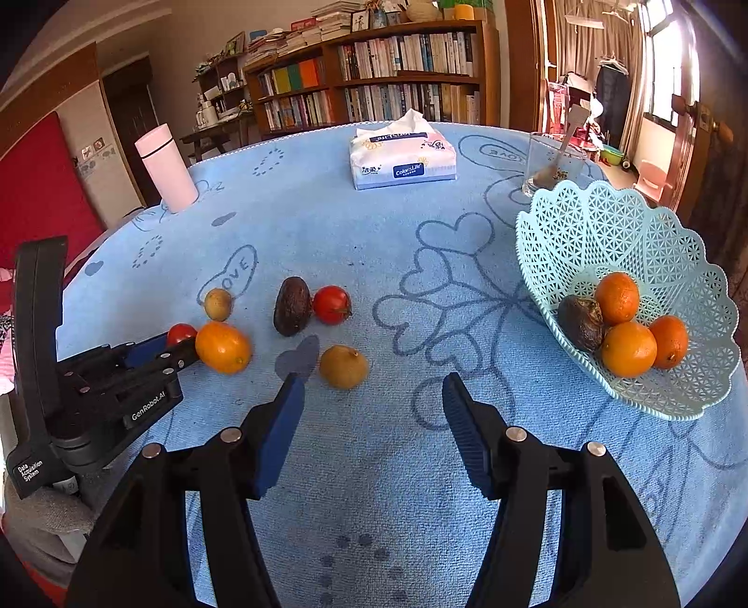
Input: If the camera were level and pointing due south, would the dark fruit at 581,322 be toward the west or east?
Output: West
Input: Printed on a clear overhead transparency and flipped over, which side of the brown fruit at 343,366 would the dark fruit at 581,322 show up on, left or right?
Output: Left
